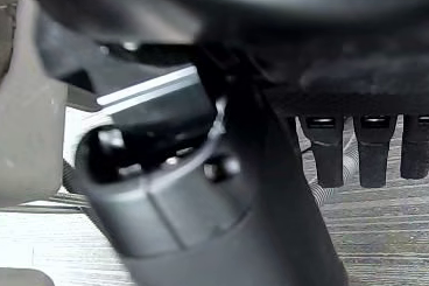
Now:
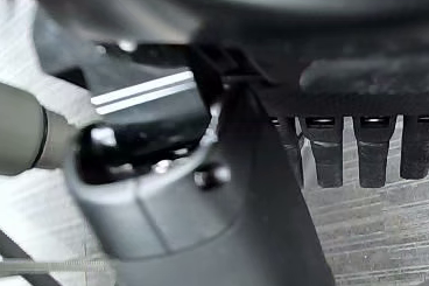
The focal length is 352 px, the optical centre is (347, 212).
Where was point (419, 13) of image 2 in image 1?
on the gripper
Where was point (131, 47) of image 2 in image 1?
on the gripper
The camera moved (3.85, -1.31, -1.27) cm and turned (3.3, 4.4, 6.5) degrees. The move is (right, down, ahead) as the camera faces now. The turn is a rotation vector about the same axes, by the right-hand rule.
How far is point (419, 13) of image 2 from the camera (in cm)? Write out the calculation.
Match in image 1: it moves with the camera, so can't triangulate
Depth by eye ~ 4.3 cm
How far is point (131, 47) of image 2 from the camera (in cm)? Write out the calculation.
Match in image 1: it moves with the camera, so can't triangulate
Depth by eye ~ 4.8 cm
